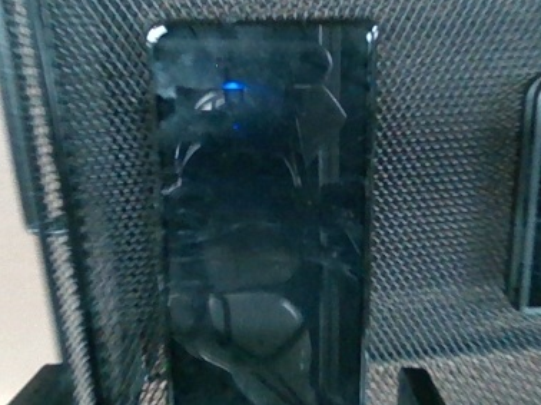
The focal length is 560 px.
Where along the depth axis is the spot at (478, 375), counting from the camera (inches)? 10.5
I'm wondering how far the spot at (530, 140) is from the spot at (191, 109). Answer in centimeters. 11.0
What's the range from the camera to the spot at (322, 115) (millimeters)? 171
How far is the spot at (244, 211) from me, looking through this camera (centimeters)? 17.8
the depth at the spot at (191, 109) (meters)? 0.170
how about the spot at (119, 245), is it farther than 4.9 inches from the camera yes
